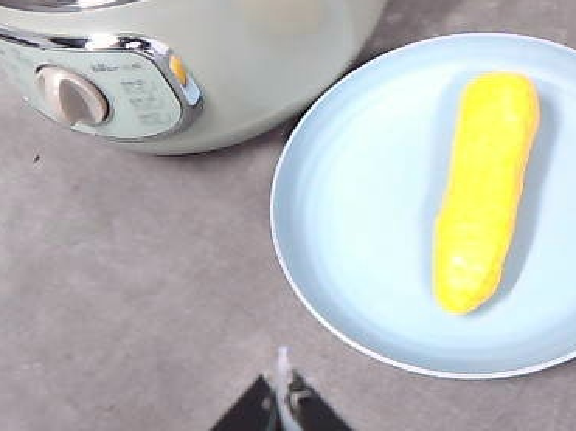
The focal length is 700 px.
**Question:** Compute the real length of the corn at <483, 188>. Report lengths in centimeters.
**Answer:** about 12.9 cm

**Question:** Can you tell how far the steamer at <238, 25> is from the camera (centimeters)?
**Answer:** about 33.8 cm

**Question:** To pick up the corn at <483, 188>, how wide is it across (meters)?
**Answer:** about 0.036 m

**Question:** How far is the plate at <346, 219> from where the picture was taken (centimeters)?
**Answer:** about 38.3 cm

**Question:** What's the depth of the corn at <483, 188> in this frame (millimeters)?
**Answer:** about 336 mm

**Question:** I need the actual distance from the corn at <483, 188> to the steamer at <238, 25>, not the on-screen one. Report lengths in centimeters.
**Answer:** about 14.2 cm

